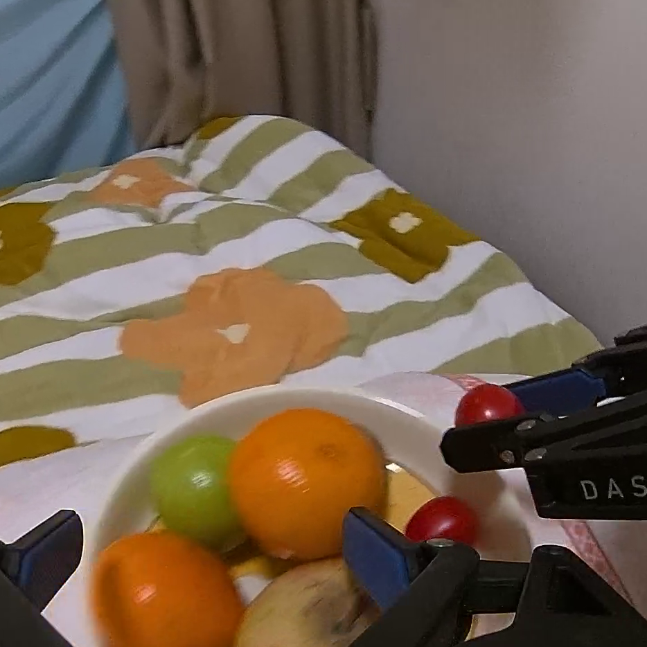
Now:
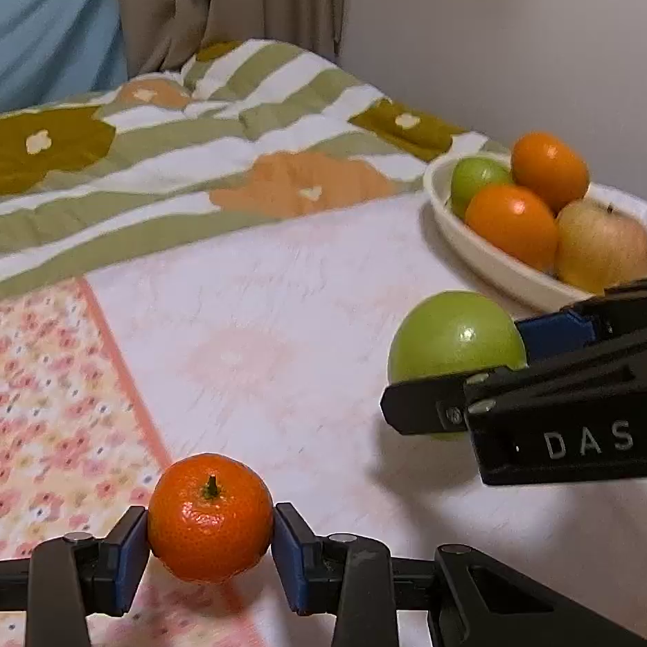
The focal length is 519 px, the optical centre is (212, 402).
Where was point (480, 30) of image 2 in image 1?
[515, 102]
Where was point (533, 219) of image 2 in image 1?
[157, 617]
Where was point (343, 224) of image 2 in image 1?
[31, 508]
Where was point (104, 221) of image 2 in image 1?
[11, 355]
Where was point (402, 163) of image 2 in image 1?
[374, 287]
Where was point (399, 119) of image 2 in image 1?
[395, 220]
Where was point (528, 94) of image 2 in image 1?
[567, 184]
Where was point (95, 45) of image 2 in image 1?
[108, 112]
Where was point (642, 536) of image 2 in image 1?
out of view
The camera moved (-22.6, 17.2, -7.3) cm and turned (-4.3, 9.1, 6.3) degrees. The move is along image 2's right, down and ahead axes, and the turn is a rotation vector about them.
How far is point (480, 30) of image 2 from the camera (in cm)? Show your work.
In image 1: (515, 102)
Lens distortion: too large to triangulate
Depth by eye ≈ 82.5 cm
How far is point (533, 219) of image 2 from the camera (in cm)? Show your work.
In image 1: (157, 617)
Lens distortion: too large to triangulate
Depth by eye ≈ 24.5 cm
